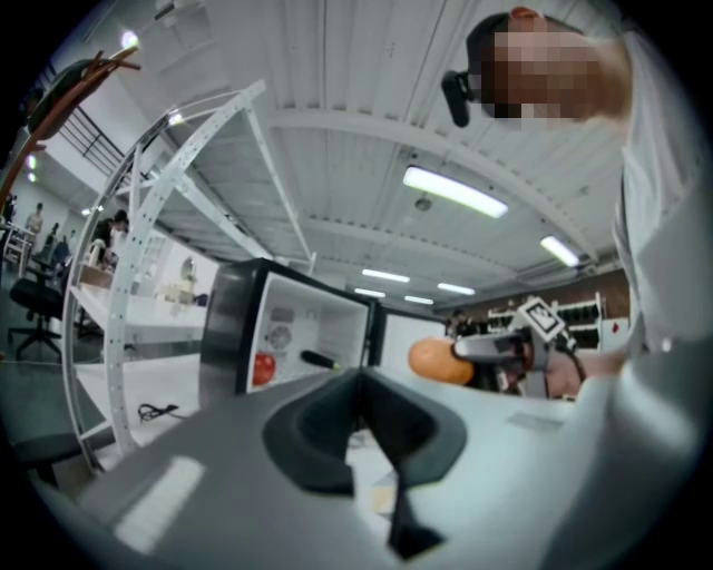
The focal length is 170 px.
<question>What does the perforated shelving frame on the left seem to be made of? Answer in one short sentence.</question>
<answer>It seems to be made of white-painted metal.</answer>
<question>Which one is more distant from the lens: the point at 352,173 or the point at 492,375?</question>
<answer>point at 352,173</answer>
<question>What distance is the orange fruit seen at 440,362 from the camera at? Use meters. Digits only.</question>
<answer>0.19</answer>
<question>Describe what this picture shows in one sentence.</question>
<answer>A fisheye view from a gripper shows a person with a blurred face beside an open mini fridge, with a round orange item held near a second gripper in a large workshop-like room.</answer>
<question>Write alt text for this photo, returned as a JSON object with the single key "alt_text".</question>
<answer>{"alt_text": "Fisheye view past dark gripper jaws toward an open box-shaped appliance with a red item inside, white shelving on the left and a person in a light top on the right"}</answer>
